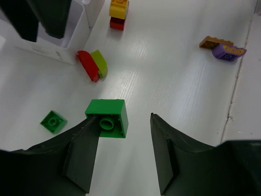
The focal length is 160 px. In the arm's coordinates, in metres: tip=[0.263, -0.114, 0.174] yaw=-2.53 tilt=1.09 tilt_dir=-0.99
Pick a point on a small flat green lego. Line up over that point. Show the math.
Small flat green lego: at (53, 120)
Going straight down, the gripper lands at: (124, 117)
Offset right in the picture ≈ -0.130 m
Offset up in the picture ≈ 0.011 m
Picture right, in the arm's axes = (cos(yaw), sin(yaw)) = (cos(-2.53), sin(-2.53)) = (-0.819, -0.574)
Picture up, in the arm's axes = (-sin(yaw), cos(yaw)) = (0.574, -0.819)
Move = offset right * picture right + offset up * picture up = -0.130 * (-0.819, -0.574) + 0.011 * (0.574, -0.819) = (0.113, 0.066) m
Target = tip + move = (0.263, -0.114) + (0.113, 0.066) = (0.376, -0.048) m
Distance to move = sqrt(0.113^2 + 0.066^2) = 0.131 m
Lined up already (within 0.02 m)? 0.131 >= 0.02, so no
